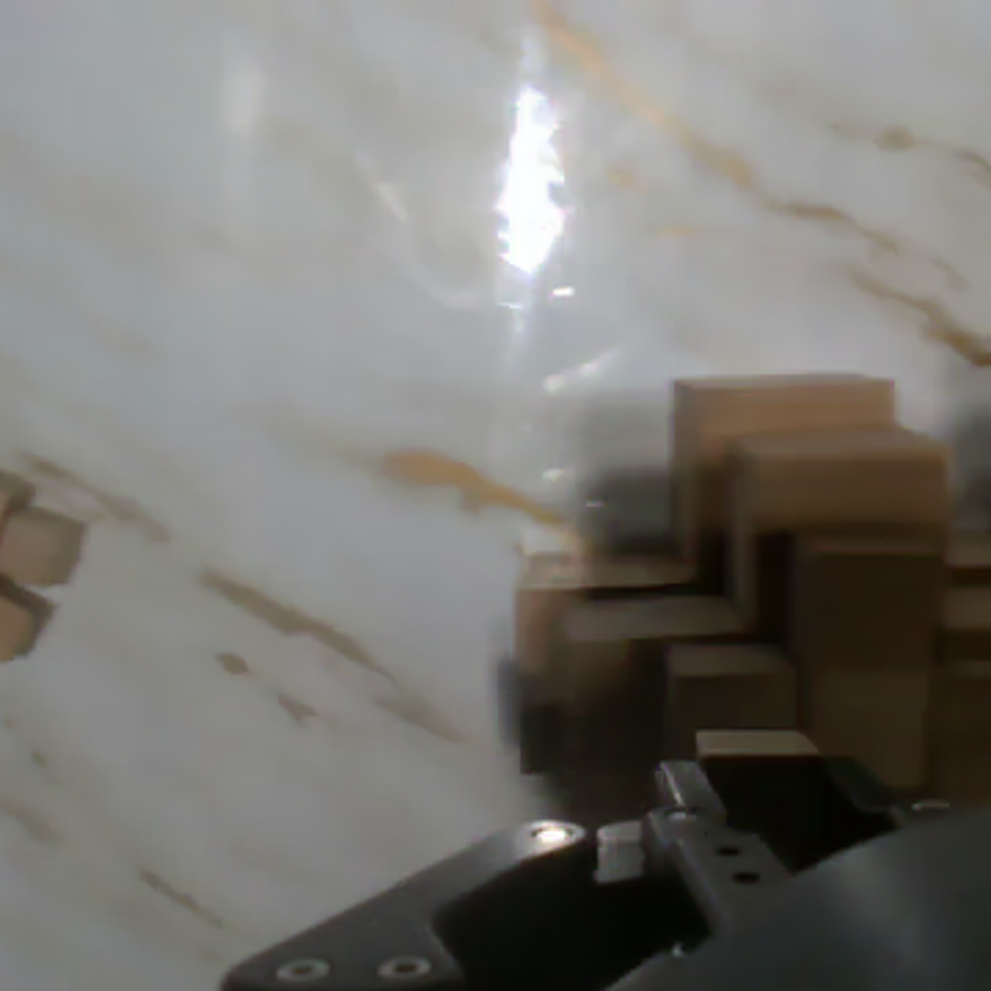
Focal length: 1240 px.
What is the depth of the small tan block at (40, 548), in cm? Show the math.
Physical span ≈ 2.6 cm
Endpoints: (3, 536), (79, 561)
Span in pixels = √((79 - 3)² + (561 - 536)²) = 80 px
Distance = focal length · physical span / span in pixels = 1240 · 2.6 / 80 = 40.3 cm
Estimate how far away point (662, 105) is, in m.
0.402
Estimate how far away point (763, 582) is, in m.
0.296
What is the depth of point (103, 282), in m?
0.406
